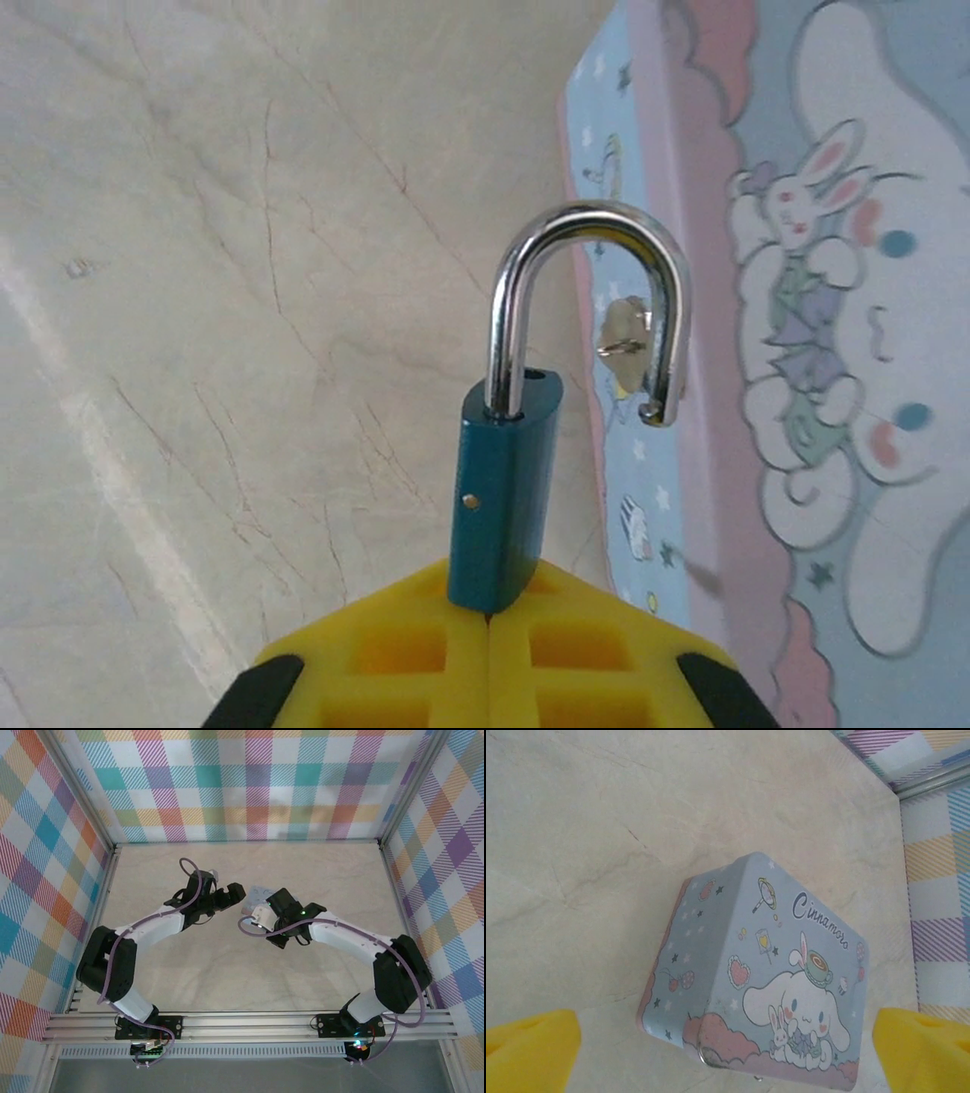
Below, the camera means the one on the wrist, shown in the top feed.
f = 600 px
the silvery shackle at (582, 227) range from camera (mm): 63
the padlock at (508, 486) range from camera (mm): 66
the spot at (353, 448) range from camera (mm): 176
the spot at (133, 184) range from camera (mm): 166
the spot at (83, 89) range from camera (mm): 163
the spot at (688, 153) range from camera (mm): 111
